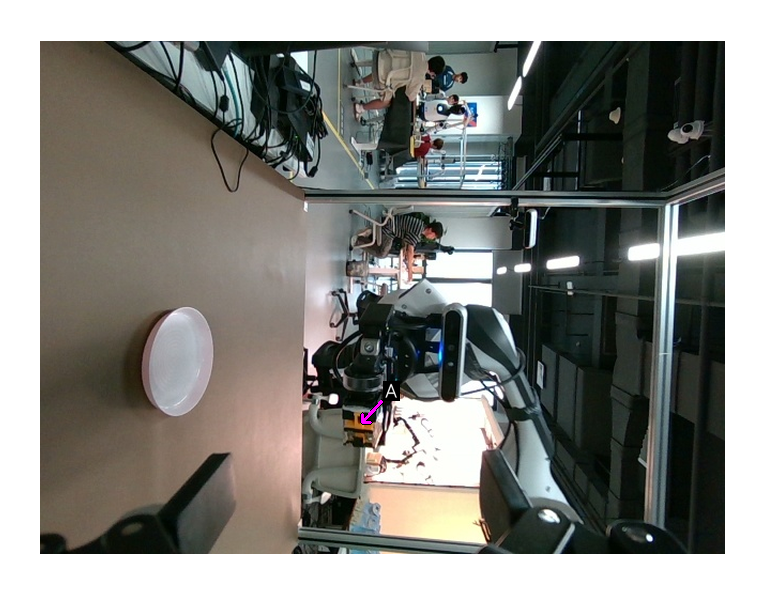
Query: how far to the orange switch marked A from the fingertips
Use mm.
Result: 339 mm
